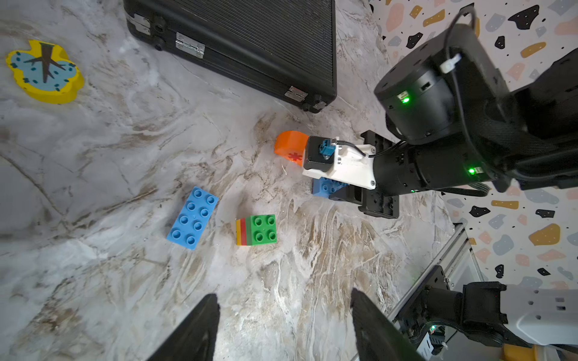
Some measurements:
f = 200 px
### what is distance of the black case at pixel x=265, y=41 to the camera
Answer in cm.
28.6cm

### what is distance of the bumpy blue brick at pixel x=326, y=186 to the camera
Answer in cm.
33.7cm

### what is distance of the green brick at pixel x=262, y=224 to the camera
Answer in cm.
23.4cm

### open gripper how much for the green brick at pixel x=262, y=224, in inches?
1.4in

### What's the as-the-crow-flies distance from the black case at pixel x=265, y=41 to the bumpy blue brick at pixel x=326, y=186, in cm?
21.9cm

